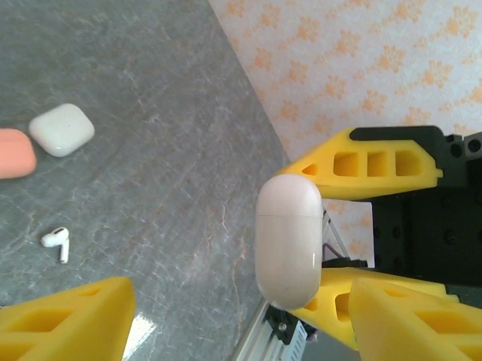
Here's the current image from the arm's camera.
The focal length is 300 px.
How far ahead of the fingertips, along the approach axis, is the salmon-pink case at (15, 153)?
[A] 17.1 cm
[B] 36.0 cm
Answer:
[A] 17.1 cm
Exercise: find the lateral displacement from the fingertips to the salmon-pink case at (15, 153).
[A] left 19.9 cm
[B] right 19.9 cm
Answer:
[A] left 19.9 cm
